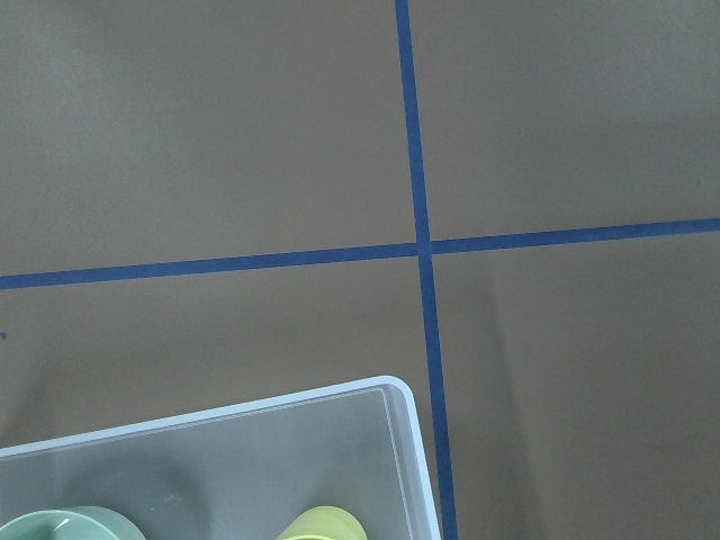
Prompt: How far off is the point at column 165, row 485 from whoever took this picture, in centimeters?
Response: 37.0 centimeters

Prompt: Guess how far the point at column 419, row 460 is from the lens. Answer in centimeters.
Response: 28.7 centimeters

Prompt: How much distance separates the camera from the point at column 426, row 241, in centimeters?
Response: 38.5 centimeters

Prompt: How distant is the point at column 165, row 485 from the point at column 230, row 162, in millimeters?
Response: 239 millimeters

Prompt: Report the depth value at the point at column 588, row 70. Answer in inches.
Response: 15.5 inches

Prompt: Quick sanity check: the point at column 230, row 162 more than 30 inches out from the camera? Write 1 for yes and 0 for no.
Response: 0

